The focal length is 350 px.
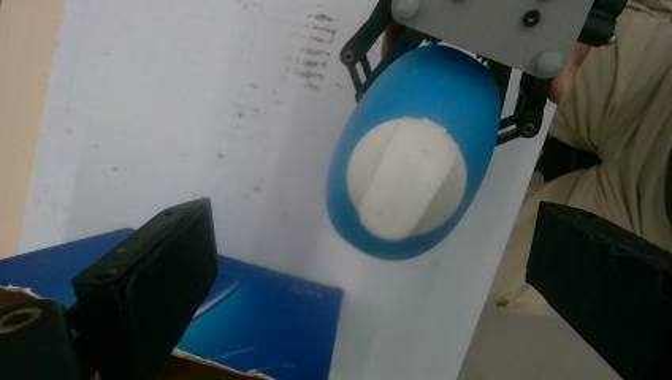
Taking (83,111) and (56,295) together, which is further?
(83,111)

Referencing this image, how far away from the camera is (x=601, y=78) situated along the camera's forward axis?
0.43 metres

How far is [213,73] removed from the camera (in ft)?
1.14

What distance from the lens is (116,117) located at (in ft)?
1.17

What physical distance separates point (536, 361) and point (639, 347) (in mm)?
1211

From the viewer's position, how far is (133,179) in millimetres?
363

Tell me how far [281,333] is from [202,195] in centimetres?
17.6

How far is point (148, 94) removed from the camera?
353 millimetres

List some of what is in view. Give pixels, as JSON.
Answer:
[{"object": "flat white oval cap", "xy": [406, 176]}]

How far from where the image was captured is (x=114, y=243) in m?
0.32

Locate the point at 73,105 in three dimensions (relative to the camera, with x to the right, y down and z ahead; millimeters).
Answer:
(-277, -90, 360)

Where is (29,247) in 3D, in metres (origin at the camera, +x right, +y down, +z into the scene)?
(-0.340, 0.064, 0.378)

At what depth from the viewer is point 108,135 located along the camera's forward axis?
36.0cm

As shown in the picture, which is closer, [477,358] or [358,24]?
[358,24]

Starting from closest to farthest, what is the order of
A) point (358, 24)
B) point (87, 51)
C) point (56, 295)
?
point (56, 295) < point (358, 24) < point (87, 51)

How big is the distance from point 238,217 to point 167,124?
121 millimetres

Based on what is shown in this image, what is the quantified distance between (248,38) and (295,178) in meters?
0.15

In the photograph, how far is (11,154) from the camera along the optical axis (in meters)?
0.37
